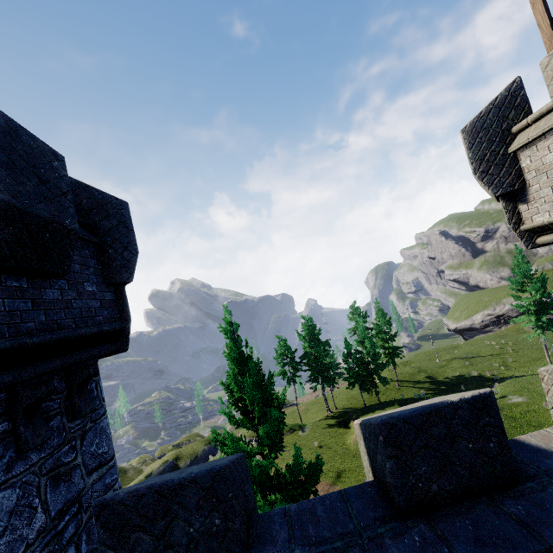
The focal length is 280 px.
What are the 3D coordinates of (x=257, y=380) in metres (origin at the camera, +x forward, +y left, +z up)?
(8.94, 0.63, -3.37)

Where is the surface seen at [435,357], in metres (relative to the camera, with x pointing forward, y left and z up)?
(50.88, -29.17, -14.87)

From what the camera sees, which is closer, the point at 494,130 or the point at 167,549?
the point at 167,549

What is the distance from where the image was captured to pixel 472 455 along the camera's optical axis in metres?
2.93

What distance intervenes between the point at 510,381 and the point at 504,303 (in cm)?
3504

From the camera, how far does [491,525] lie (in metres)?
2.55

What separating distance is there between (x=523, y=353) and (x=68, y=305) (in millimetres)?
56630

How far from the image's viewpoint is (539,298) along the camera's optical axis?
3262 centimetres

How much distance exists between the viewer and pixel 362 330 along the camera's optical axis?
35.8 m

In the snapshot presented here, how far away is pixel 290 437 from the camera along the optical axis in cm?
3338

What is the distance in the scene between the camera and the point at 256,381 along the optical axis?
29.2 ft

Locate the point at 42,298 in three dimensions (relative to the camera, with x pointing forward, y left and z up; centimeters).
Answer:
(376, 318, -30)

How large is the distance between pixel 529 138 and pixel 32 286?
9004mm

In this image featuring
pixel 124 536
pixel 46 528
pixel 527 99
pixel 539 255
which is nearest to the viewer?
pixel 124 536

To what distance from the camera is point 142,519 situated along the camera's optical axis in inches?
108

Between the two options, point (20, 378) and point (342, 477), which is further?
point (342, 477)

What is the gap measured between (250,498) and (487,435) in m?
2.94

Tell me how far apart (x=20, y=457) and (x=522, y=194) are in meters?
9.83

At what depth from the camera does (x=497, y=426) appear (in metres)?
2.97

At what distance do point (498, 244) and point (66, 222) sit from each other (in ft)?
315

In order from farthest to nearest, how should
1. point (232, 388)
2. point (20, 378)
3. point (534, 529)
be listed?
point (232, 388)
point (20, 378)
point (534, 529)

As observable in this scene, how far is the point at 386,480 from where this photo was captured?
3.05 m

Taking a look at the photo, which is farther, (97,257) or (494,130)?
(494,130)
